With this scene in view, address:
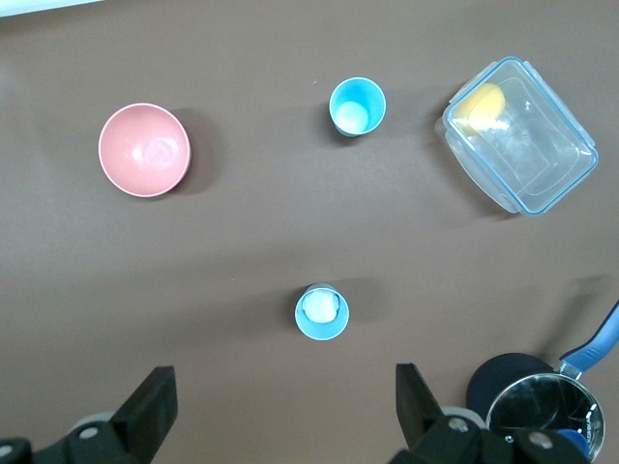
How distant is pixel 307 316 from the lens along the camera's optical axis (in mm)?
582

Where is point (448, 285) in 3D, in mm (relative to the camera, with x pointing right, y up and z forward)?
(222, -85, 607)

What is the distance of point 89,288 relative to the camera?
609mm

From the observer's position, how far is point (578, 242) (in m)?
0.600

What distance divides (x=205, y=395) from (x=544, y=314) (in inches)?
22.77

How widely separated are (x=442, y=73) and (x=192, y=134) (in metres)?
0.400

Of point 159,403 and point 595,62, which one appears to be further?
point 595,62

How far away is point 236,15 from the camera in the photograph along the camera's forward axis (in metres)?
0.569

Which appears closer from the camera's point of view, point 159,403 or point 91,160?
point 159,403

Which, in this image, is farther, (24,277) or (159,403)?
(24,277)

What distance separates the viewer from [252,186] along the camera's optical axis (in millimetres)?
594

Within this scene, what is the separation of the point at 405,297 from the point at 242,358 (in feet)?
0.943

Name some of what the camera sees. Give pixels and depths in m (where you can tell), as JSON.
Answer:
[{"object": "pale-blue cup", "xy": [321, 311], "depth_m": 0.582}, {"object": "clear box", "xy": [522, 135]}]

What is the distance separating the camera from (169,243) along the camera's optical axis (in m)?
0.602

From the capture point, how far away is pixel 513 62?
0.513 m

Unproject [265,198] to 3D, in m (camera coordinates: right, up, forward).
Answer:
(-0.074, 0.055, 0.595)

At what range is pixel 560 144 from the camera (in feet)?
1.762

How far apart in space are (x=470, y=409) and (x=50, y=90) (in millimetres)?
843
